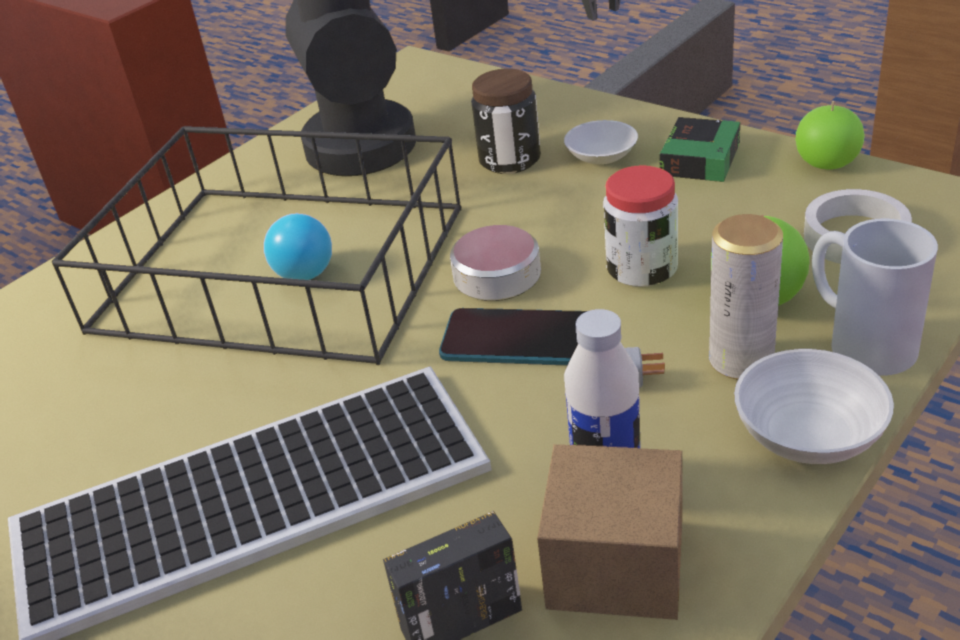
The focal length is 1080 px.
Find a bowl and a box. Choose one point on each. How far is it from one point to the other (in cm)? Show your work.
Bowl: pixel (601, 141), depth ~ 122.5 cm
Box: pixel (700, 148), depth ~ 114.4 cm
Gap in the image plane ~ 9.8 cm
Depth gap = 122.5 - 114.4 = 8.1 cm
Straight-line distance = sqrt(gap in the image plane**2 + depth gap**2) = sqrt(9.8**2 + 8.1**2) = 12.7 cm
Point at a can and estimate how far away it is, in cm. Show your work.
Pixel: (495, 262)
Edges: (452, 269), (539, 256)
Size in the image = sqrt((539 - 452)**2 + (269 - 256)**2) = 88 px
True size ~ 8.2 cm
Depth = focal length * true size / size in the image = 1080 * 8.2 / 88 = 100.6 cm
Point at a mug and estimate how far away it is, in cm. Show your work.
Pixel: (878, 292)
Edges: (855, 359), (881, 219)
Size in the image = sqrt((881 - 855)**2 + (359 - 219)**2) = 142 px
True size ~ 11.4 cm
Depth = focal length * true size / size in the image = 1080 * 11.4 / 142 = 86.7 cm
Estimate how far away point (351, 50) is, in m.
1.15
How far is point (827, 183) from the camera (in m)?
1.11
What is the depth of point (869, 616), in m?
1.64
